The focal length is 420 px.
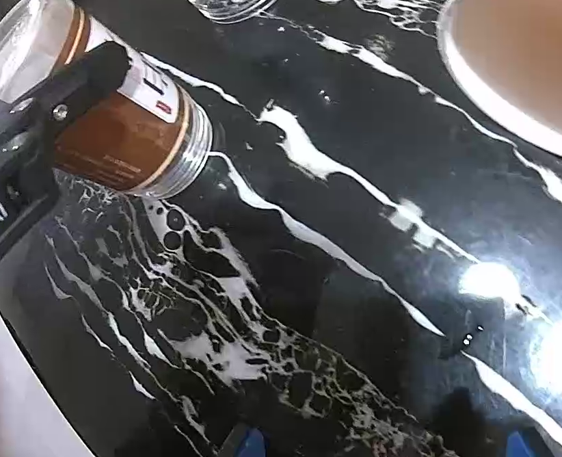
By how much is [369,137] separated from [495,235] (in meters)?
0.074

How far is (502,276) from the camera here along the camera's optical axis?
0.513ft

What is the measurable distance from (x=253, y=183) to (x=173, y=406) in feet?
0.403

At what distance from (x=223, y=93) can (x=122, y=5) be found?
0.177 metres

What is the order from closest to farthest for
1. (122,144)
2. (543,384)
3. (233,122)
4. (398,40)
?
(543,384) → (122,144) → (398,40) → (233,122)

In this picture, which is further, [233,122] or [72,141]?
[233,122]

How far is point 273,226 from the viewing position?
202 millimetres

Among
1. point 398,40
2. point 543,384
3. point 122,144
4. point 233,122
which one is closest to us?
point 543,384

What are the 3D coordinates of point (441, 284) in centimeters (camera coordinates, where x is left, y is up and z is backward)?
(-6.7, -2.3, -16.6)

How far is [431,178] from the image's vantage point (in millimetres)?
178

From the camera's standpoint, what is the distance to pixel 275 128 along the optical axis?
0.703 feet

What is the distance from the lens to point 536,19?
0.112 metres

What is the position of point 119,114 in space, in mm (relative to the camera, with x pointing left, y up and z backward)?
(68, 49, -162)

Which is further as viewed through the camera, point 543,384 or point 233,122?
point 233,122

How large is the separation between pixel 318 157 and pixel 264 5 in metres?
0.117

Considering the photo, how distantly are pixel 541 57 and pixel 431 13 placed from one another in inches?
3.22

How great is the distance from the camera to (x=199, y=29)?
0.257 meters

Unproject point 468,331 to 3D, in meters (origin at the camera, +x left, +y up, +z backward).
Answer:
(-0.077, -0.042, -0.157)

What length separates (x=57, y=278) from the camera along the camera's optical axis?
26.3 cm

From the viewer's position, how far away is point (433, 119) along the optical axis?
0.602 ft

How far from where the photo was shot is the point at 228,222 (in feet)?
0.698

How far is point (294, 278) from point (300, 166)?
0.054m
